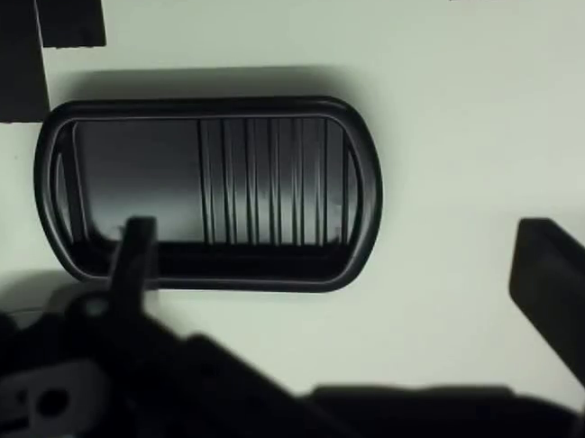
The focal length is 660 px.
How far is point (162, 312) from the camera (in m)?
0.56
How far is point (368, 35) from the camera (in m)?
0.46
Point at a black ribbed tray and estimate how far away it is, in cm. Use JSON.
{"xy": [131, 176], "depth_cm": 52.3}
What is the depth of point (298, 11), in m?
0.47
